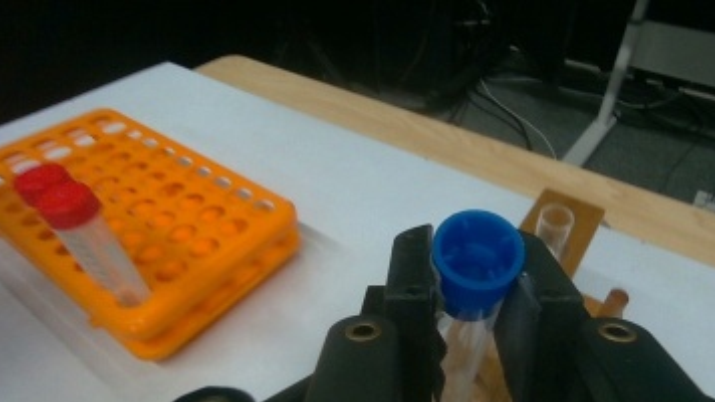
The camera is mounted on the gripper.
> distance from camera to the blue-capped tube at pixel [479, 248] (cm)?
8.3 cm
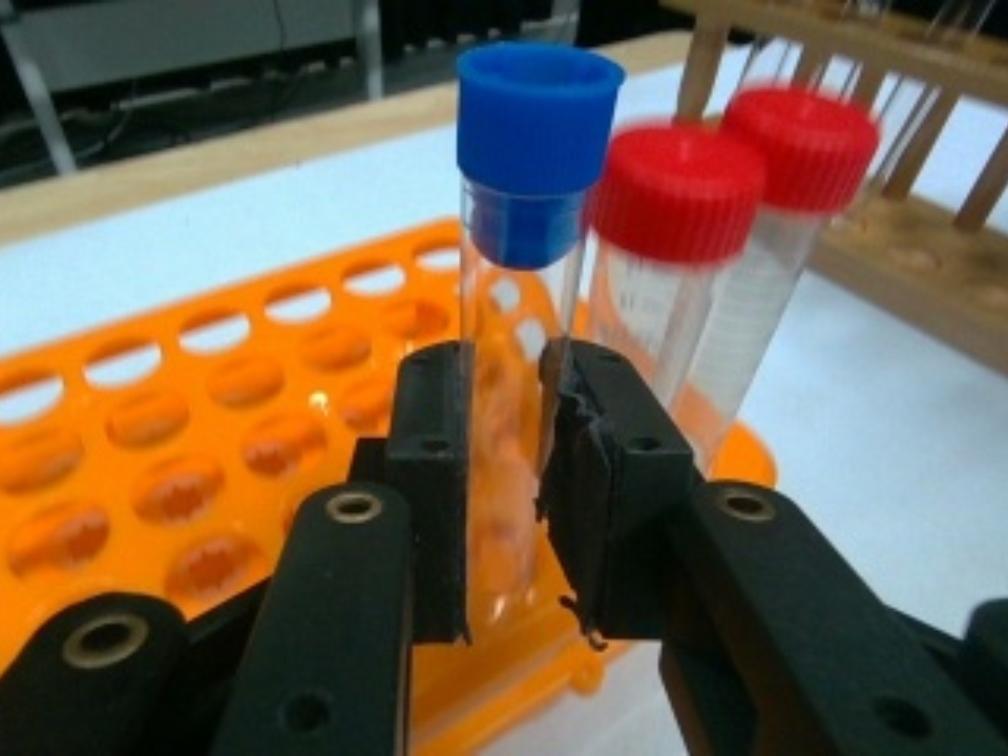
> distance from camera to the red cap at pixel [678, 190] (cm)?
7.9 cm
